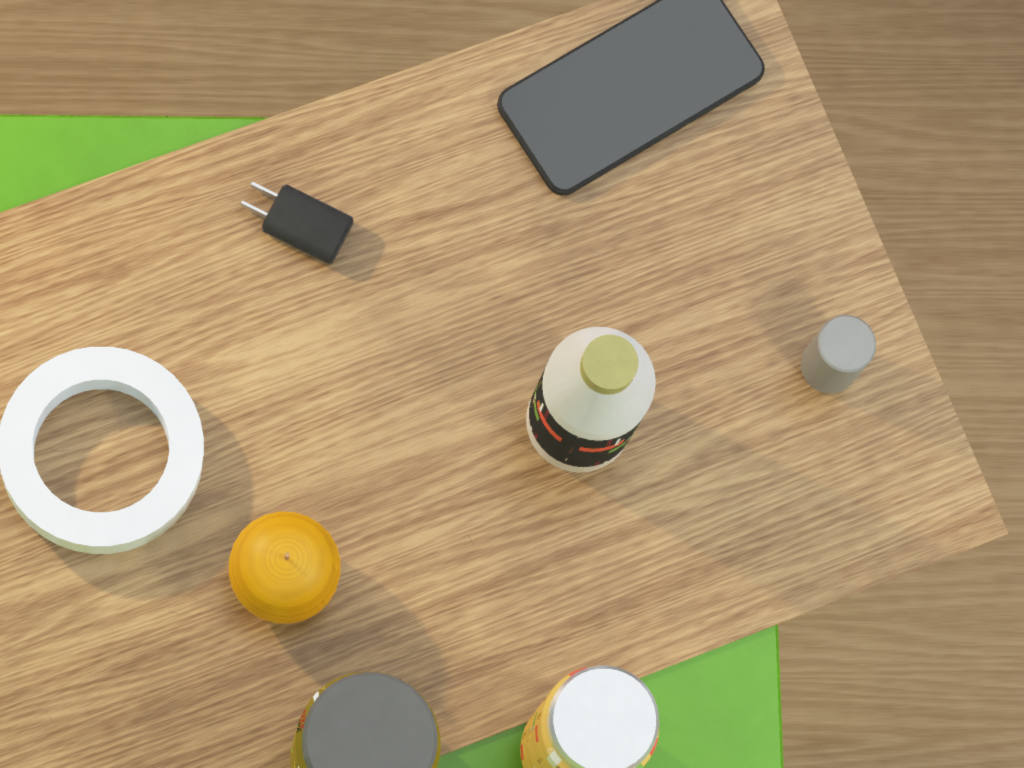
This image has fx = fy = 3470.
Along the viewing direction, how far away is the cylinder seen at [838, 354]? 1.95 m
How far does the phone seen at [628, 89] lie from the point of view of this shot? 2.03 m
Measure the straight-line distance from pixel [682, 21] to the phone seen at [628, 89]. 0.05 m
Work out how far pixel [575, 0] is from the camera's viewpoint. 2.75 m
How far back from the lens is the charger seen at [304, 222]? 1.98 m
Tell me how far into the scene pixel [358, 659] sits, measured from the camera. 1.94 m
